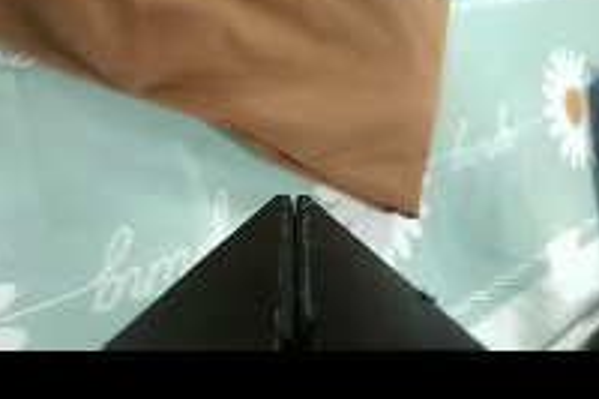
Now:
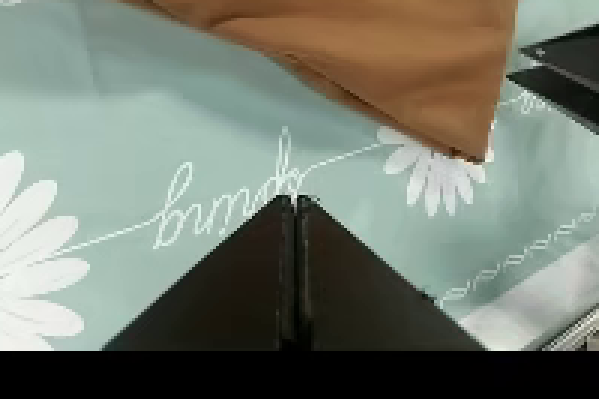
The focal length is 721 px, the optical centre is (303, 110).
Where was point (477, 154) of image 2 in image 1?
[412, 210]
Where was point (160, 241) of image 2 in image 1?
[98, 306]
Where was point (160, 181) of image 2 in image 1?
[98, 246]
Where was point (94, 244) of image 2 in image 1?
[31, 312]
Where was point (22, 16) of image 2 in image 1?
out of view
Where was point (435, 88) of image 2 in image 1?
[368, 147]
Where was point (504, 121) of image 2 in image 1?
[436, 177]
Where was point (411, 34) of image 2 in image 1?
[343, 96]
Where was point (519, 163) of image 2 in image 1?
[453, 217]
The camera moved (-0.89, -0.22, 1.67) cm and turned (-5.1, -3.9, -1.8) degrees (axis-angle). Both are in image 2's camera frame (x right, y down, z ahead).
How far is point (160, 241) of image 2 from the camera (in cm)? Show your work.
In image 1: (98, 306)
Lens distortion: small
With the camera's turn undone = (98, 306) rotated by (5.1, 3.9, 1.8) degrees = (149, 230)
Parallax in x = 149 - 160 = -11 px
Pixels from centre = 149 - 303 = -154 px
Depth = (focal length * move right - pixels from centre * move ahead) / parallax = (721 * (-0.89) - (-154) * 1.67) / (-11) = (-641.69 - (-257.18)) / (-11) = -384.51 / (-11) = 35.0 cm
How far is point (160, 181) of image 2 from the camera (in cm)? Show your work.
In image 1: (98, 246)
Lens distortion: small
With the camera's turn undone = (98, 246) rotated by (5.1, 3.9, 1.8) degrees = (149, 173)
Parallax in x = 149 - 160 = -11 px
Pixels from centre = 149 - 303 = -154 px
Depth = (focal length * move right - pixels from centre * move ahead) / parallax = (721 * (-0.89) - (-154) * 1.67) / (-11) = (-641.69 - (-257.18)) / (-11) = -384.51 / (-11) = 35.0 cm
